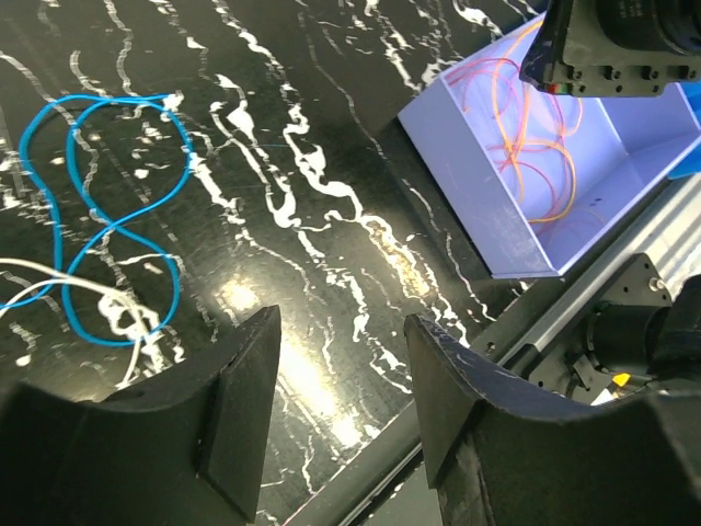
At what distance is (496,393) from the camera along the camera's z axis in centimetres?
7.8

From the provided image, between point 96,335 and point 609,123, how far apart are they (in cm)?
50.1

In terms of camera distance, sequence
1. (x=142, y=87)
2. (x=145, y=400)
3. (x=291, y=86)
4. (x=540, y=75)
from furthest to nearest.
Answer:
(x=291, y=86)
(x=142, y=87)
(x=540, y=75)
(x=145, y=400)

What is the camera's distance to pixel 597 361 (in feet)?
1.283

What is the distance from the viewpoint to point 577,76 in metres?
0.211

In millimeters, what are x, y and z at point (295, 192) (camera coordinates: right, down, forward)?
(-43, -56, 322)

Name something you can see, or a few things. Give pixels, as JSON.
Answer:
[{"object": "blue cable", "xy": [110, 224]}, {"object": "white cable", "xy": [68, 279]}]

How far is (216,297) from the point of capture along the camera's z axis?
0.976 feet

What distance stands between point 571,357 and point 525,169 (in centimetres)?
17.9

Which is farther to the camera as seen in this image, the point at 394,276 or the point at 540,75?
the point at 394,276

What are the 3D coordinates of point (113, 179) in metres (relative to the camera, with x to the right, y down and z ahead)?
(-0.158, -0.058, 0.280)

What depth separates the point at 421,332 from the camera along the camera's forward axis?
127mm

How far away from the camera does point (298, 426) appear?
310 millimetres

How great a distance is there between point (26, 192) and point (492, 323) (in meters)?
0.358

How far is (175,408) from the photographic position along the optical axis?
61mm

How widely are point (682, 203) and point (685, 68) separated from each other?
0.335m

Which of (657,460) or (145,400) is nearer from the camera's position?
(657,460)

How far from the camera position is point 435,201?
0.364m
